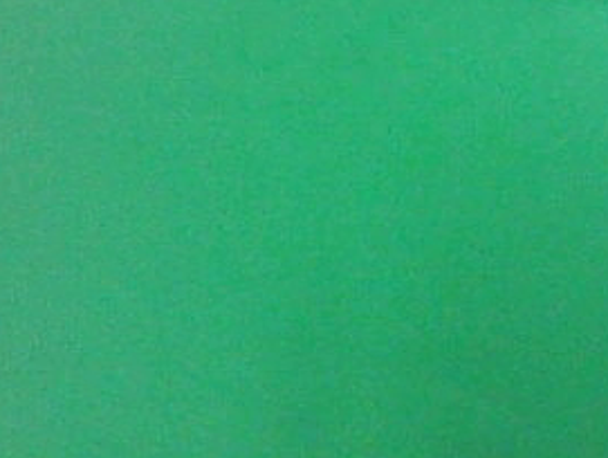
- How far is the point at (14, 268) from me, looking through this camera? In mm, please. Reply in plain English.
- From where the picture was taken, the point at (14, 268) is about 452 mm away.
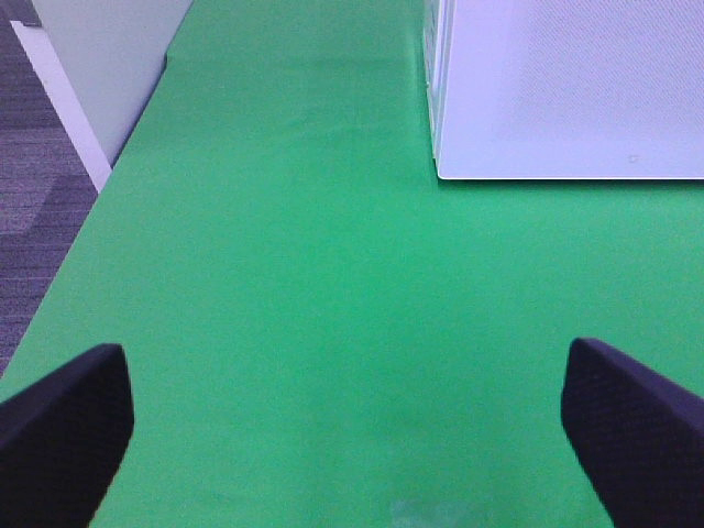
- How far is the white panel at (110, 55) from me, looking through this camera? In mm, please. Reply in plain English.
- From where the picture was taken, the white panel at (110, 55) is about 623 mm away.
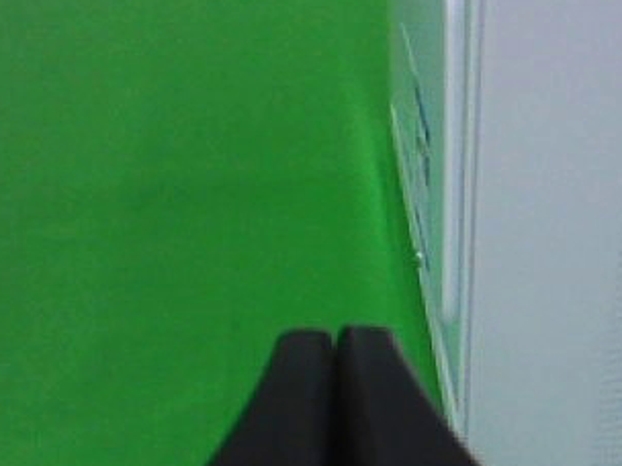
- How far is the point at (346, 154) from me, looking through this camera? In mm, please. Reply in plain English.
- From where the picture was taken, the point at (346, 154) is about 583 mm away.
